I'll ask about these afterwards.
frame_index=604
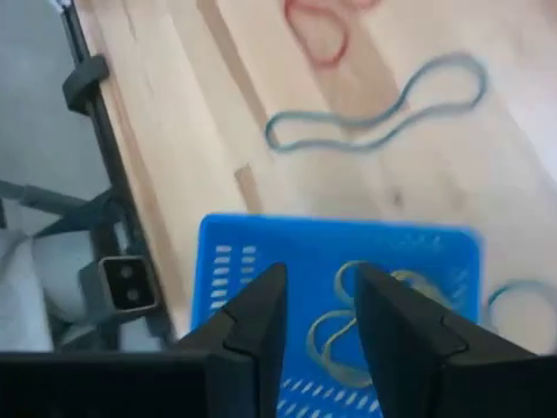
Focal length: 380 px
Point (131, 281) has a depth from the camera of 284 millimetres.
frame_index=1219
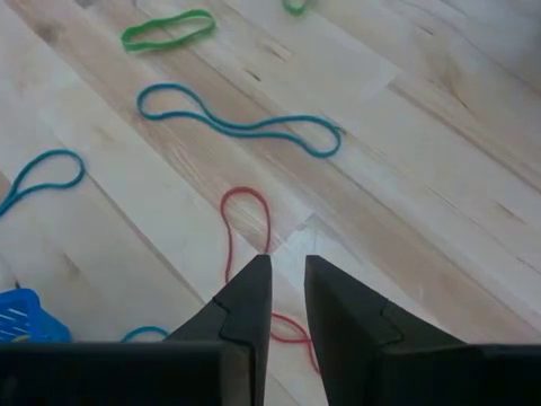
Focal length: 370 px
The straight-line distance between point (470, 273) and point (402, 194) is 62 millimetres.
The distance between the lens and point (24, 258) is 225 millimetres.
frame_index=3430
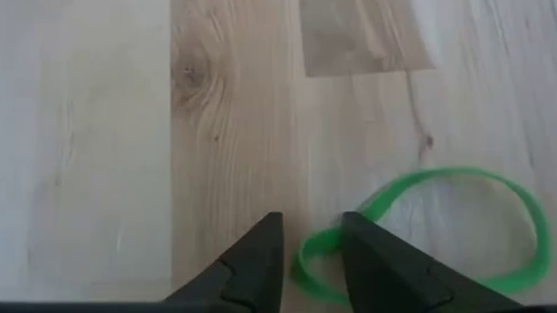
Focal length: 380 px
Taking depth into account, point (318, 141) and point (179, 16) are 52 millimetres apart.
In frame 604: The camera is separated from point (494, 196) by 215 millimetres.
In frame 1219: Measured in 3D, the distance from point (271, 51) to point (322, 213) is 139 millimetres.
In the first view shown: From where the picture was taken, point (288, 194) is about 271 millimetres away.
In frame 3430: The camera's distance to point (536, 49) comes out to 102 millimetres.
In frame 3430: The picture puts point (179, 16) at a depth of 106 millimetres.
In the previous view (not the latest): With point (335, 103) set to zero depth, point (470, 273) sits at -45 millimetres.
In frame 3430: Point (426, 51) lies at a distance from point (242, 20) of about 51 millimetres.
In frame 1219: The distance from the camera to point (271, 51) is 287 millimetres.
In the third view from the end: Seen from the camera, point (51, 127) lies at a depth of 1652 millimetres.
